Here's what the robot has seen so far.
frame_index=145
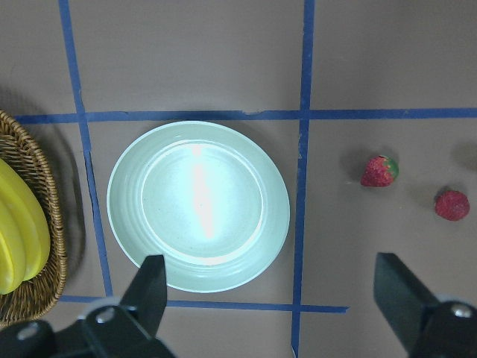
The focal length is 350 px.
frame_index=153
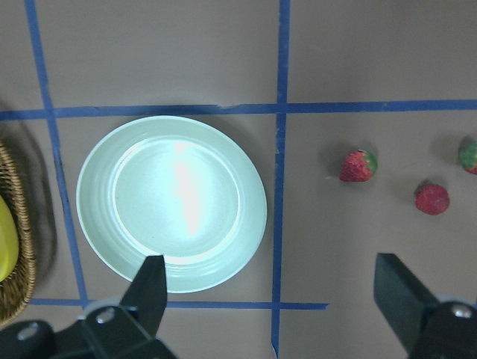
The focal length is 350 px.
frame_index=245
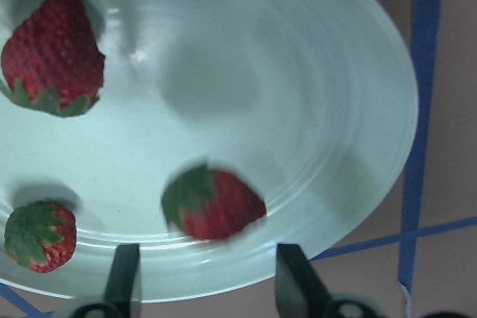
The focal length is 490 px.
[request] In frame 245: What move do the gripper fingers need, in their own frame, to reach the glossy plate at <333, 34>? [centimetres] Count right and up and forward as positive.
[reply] [+3.9, +7.4, +1.1]
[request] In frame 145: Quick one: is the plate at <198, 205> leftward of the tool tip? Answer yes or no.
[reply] Yes
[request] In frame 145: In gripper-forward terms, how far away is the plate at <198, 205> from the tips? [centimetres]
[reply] 22.3
